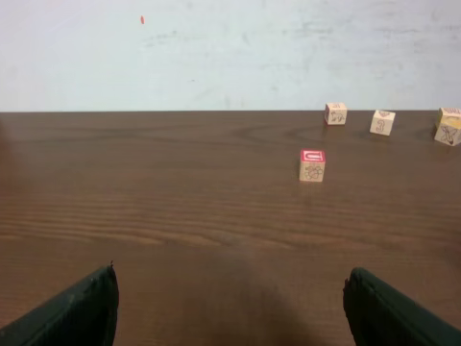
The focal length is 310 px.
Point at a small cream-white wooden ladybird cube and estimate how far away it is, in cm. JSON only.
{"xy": [311, 157], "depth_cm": 39.6}
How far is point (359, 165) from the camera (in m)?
0.433
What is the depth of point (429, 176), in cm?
40.6
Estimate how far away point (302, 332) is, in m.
0.243
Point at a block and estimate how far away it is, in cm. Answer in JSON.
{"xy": [452, 130], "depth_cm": 45.7}
